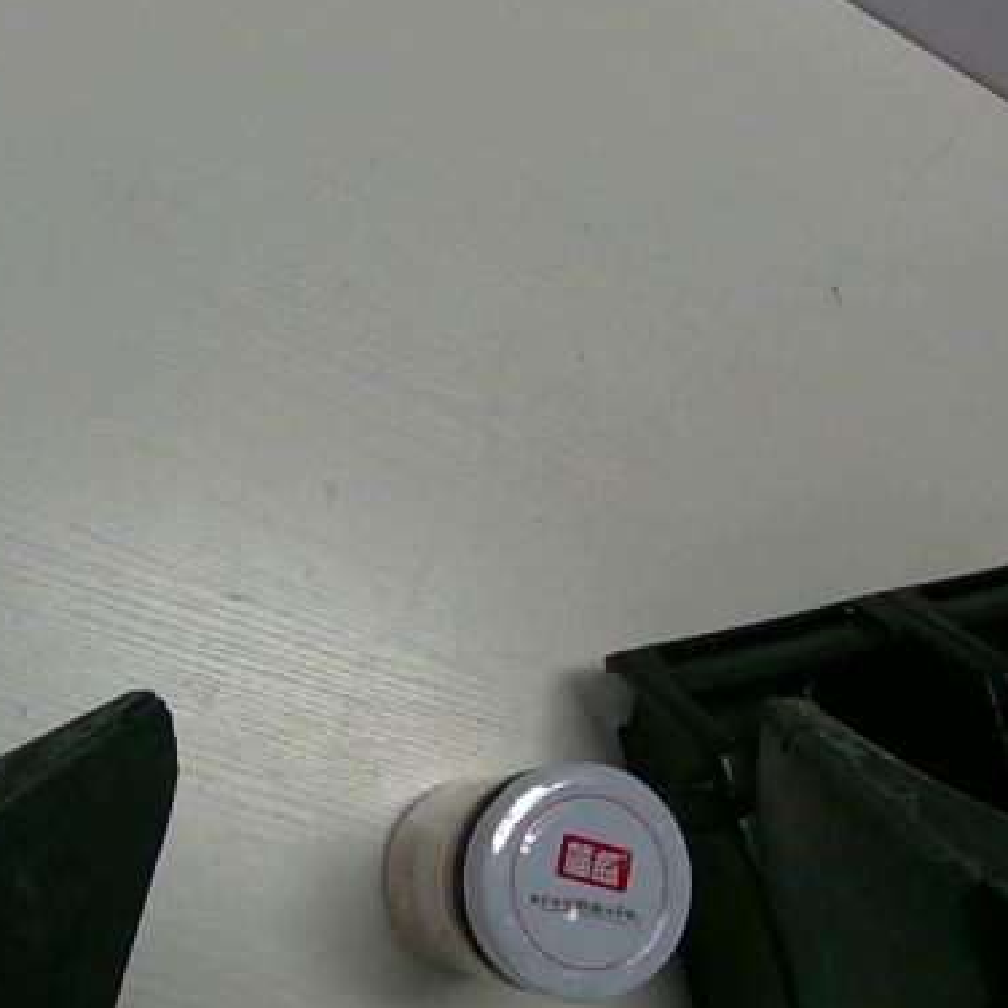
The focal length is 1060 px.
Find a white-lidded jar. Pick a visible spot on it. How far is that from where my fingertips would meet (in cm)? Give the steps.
Where the fingertips would meet: at (461, 715), depth ≈ 14.9 cm
White-lidded jar: at (540, 880), depth ≈ 26.9 cm
Forward = object depth − fingertip depth = 26.9 − 14.9 = 12.0 cm
Right of the fingertips ≈ 1.6 cm
Down from the fingertips ≈ 5.6 cm
Total distance = √(forward² + right² + down²) = √(12.0² + 1.6² + 5.6²) = 13.3 cm
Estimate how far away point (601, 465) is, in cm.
41.5
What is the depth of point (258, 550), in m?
0.358
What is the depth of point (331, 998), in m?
0.335
